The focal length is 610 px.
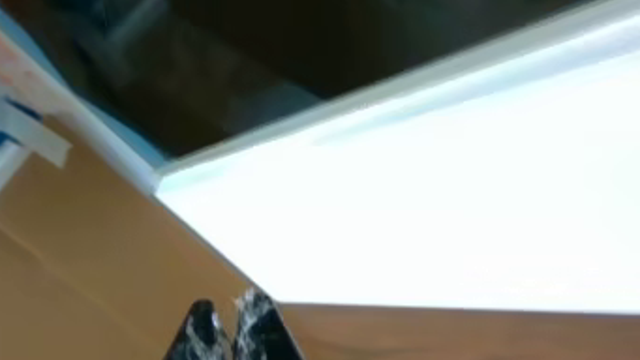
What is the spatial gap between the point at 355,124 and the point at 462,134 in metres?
0.13

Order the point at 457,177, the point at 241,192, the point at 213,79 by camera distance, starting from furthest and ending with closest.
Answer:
the point at 213,79 > the point at 241,192 > the point at 457,177

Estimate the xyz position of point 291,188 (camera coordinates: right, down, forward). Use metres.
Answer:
(-0.045, 0.011, 0.918)

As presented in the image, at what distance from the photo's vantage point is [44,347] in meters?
1.01

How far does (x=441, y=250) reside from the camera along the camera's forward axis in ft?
2.83

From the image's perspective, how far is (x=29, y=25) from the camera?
41.25 inches

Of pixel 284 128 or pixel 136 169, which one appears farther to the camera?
pixel 136 169

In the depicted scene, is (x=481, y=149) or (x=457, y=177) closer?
(x=481, y=149)

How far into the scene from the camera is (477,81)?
0.61 metres

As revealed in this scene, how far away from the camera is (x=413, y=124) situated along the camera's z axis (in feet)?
2.25

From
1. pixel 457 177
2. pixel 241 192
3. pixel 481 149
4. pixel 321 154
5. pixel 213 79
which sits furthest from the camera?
pixel 213 79

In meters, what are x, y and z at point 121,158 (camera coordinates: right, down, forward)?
(-0.385, -0.041, 1.140)

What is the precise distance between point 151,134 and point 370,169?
0.56 meters

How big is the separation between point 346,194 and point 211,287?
493 millimetres

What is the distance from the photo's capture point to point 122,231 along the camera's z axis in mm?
1128

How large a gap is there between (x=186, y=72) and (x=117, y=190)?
29.1cm

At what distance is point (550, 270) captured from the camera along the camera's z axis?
79.2 centimetres

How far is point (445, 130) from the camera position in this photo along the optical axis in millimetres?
674

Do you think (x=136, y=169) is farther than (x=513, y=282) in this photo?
Yes

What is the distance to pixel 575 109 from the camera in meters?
0.58

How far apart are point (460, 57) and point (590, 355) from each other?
0.39m

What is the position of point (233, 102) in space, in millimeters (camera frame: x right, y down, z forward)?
(-188, -168, 1299)

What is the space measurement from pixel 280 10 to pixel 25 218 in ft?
2.48
